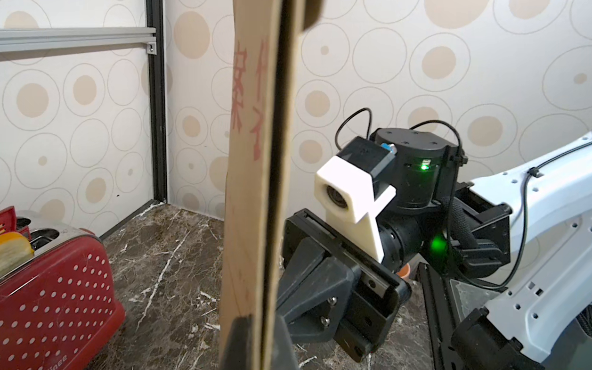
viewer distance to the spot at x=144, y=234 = 746 millimeters.
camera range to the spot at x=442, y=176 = 274 millimeters.
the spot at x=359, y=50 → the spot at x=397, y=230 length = 478 millimeters.
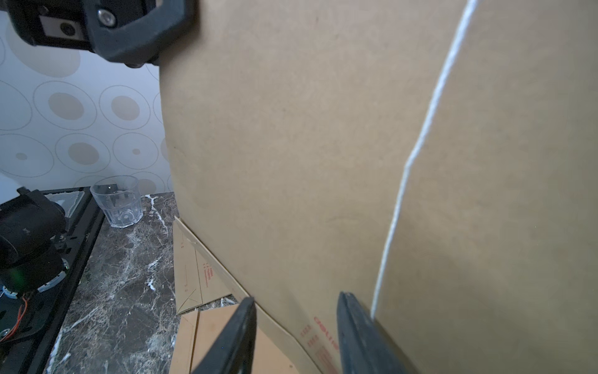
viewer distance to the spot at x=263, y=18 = 82 millimeters.
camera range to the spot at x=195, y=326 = 331 millimeters.
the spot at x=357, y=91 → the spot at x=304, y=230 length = 63 millimeters.
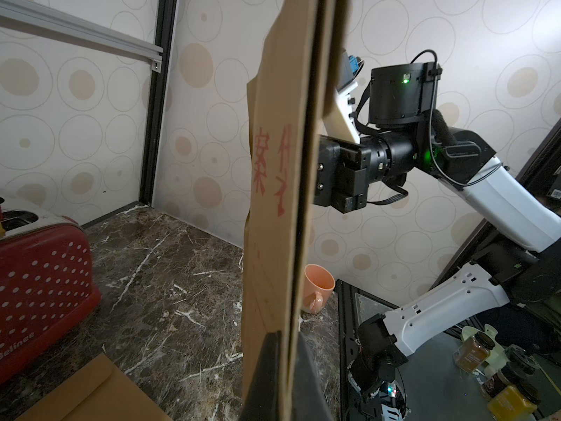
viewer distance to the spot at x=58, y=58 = 462 millimeters.
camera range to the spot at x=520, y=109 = 550 millimeters.
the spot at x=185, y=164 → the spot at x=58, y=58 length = 373 millimeters.
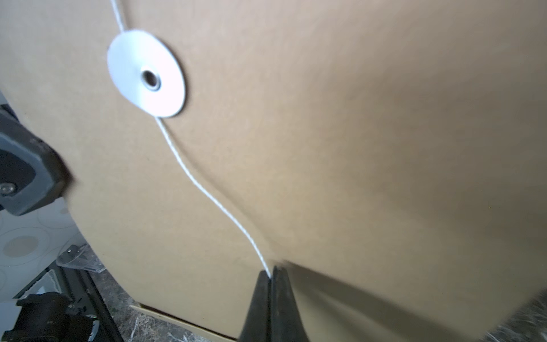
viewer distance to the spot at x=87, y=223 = 137 millimeters.
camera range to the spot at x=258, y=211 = 81 millimeters.
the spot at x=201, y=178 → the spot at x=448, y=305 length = 109 millimeters.
